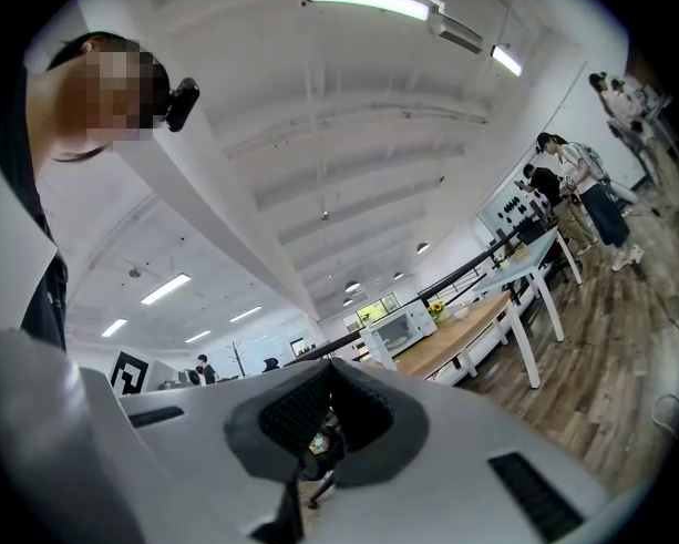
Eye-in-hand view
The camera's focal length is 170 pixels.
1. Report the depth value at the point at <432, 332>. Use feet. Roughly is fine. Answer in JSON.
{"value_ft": 3}
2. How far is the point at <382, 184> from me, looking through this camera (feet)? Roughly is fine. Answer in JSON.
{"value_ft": 13}
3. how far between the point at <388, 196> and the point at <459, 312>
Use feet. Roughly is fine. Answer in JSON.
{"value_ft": 14}
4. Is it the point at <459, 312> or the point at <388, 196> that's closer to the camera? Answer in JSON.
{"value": "point at <459, 312>"}
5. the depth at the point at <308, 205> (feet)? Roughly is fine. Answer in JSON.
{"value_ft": 11}
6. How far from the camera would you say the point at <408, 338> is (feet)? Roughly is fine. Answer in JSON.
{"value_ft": 3}
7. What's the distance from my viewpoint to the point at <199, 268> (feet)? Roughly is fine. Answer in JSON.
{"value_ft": 10}
